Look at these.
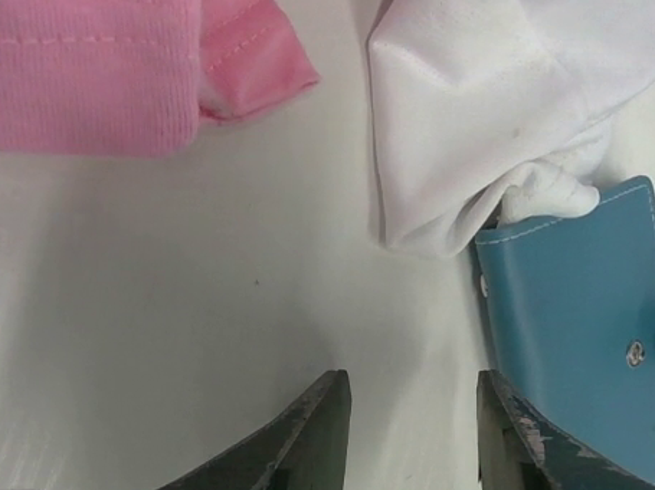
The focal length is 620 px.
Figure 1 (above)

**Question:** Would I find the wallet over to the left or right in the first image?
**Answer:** right

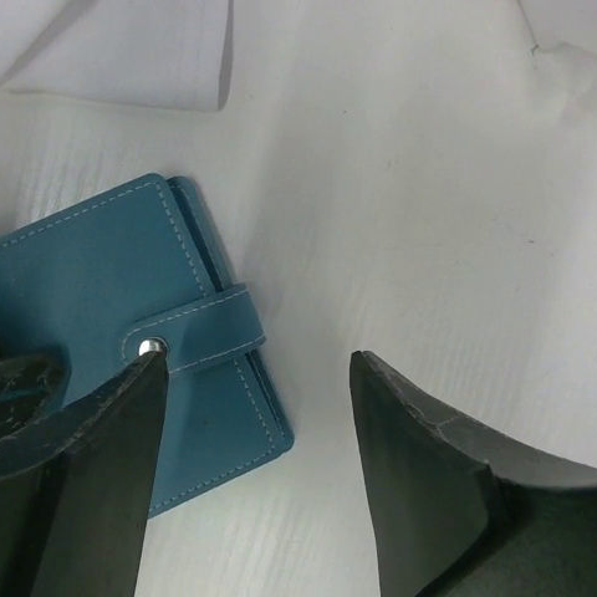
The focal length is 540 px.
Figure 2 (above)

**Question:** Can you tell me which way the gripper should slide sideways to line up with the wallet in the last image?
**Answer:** left

